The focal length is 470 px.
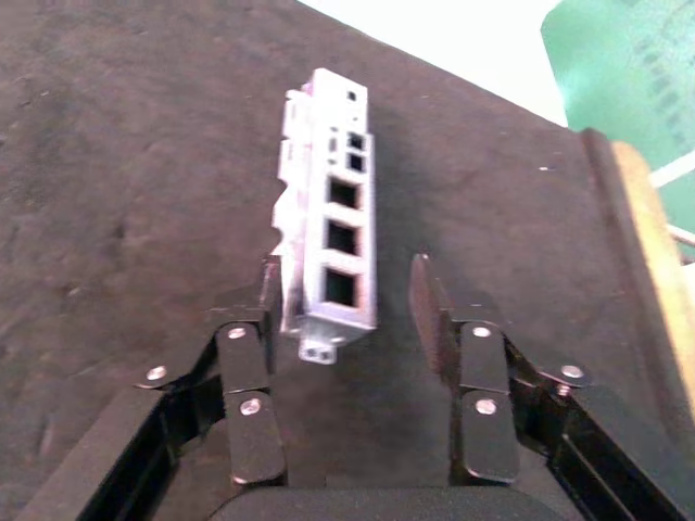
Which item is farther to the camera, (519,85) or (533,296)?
(519,85)

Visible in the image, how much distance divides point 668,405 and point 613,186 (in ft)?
0.465

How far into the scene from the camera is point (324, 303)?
0.482ft

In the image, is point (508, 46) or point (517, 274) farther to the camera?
point (508, 46)

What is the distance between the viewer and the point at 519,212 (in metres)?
0.276

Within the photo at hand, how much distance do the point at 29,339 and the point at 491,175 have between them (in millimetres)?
238

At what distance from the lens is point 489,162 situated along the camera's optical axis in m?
0.280

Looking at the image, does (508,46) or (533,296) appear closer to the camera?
(533,296)

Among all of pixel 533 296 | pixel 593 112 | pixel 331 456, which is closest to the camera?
pixel 331 456

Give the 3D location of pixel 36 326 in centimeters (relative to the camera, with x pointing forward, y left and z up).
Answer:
(13.4, 9.2, -1.9)

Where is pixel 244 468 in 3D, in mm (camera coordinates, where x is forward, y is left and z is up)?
(76, 17, -34)

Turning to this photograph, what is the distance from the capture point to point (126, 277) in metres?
0.153

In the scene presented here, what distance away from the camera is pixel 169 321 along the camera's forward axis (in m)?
0.154

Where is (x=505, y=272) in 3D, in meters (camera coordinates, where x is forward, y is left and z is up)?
(0.250, -0.082, -0.007)

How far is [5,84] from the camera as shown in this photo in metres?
0.159

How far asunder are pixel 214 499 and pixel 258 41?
0.649ft

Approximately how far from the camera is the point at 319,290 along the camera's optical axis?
14.9 cm

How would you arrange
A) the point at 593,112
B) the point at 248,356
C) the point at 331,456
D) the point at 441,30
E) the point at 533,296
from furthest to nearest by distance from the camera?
the point at 593,112
the point at 441,30
the point at 533,296
the point at 331,456
the point at 248,356

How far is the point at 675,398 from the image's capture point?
26.8 cm

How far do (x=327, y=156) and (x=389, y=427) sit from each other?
0.350 ft

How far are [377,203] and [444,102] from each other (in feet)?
0.324

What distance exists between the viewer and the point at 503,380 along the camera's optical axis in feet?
0.322

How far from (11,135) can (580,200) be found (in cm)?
30.6
